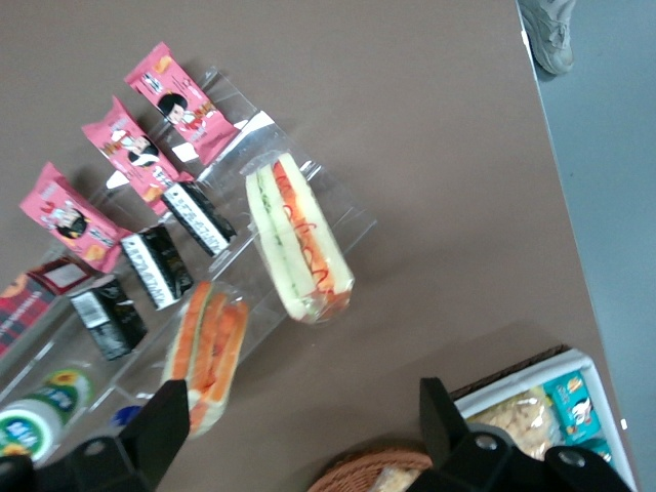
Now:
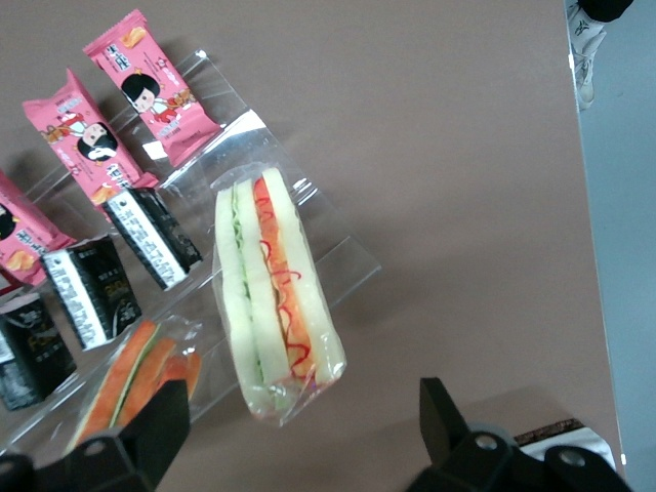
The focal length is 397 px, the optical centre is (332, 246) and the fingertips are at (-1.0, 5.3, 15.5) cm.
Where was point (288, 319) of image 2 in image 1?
[311, 255]
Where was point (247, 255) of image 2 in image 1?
[275, 217]
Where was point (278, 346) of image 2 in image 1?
[306, 274]
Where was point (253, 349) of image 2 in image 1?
[289, 277]
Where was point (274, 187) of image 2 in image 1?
[288, 166]
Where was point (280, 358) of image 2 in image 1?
[308, 280]
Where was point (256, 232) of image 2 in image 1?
[280, 200]
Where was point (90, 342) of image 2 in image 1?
[161, 303]
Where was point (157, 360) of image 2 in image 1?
[215, 307]
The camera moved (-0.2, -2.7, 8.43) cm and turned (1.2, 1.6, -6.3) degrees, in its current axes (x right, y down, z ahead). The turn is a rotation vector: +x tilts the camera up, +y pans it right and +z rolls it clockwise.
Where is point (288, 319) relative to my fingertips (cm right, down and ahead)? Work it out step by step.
In image 1: (311, 255)
Lens distortion: small
Without the rotation = (311, 255) rotated by (-1.2, -1.6, 6.3) degrees = (299, 260)
Parallax in y = 260 - 319 = -59 px
Pixels from centre = 260 - 246 = 14 px
Depth = (focal length · move down - pixels from centre · move ahead) / parallax = (397 · (-2.7) - 14 · 8.43) / (-59) = (-1071.9 - 118.02) / (-59) = -1189.92 / (-59) = 20.2 cm
Right of the camera = (x - centre x) · depth / focal length = (288 - 332) · 20.2 / 397 = -2.2 cm
Down from the camera = (y - centre y) · depth / focal length = (319 - 246) · 20.2 / 397 = 3.7 cm
Offset = (right, down, depth) - fingertips = (-2.2, 3.7, 20.2) - (-1.0, 5.3, 15.5) = (-1.2, -1.6, 4.7) cm
Between the fingers? no
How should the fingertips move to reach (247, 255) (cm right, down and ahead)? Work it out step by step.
In image 1: (275, 217)
Lens distortion: small
Without the rotation = (275, 217) rotated by (-1.2, -1.6, 6.3) degrees = (267, 219)
Parallax in y = 219 - 255 = -36 px
Pixels from centre = 219 - 246 = -27 px
Depth = (focal length · move down - pixels from centre · move ahead) / parallax = (397 · (-2.7) - (-27) · 8.43) / (-36) = (-1071.9 - (-227.61)) / (-36) = -844.29 / (-36) = 23.5 cm
Right of the camera = (x - centre x) · depth / focal length = (247 - 332) · 23.5 / 397 = -5.0 cm
Down from the camera = (y - centre y) · depth / focal length = (255 - 246) · 23.5 / 397 = 0.5 cm
Offset = (right, down, depth) - fingertips = (-5.0, 0.5, 23.5) - (-1.0, 5.3, 15.5) = (-4.0, -4.8, 8.0) cm
Between the fingers? no
